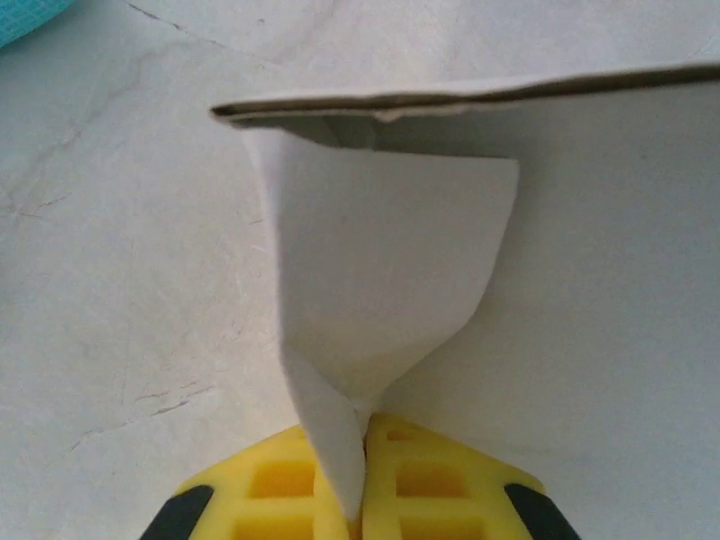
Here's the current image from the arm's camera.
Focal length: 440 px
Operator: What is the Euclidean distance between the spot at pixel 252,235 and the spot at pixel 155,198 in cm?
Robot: Around 2.9 centimetres.
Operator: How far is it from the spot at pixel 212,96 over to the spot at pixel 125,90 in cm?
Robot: Around 2.5 centimetres.
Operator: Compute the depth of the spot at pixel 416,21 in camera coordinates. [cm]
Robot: Around 13.3 centimetres.
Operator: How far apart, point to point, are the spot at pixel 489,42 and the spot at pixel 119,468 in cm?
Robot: Around 15.9 centimetres.
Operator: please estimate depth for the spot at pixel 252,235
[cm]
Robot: Around 12.3 centimetres.
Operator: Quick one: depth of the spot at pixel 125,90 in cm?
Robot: Around 12.7 centimetres.
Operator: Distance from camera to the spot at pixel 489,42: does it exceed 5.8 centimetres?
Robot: Yes.
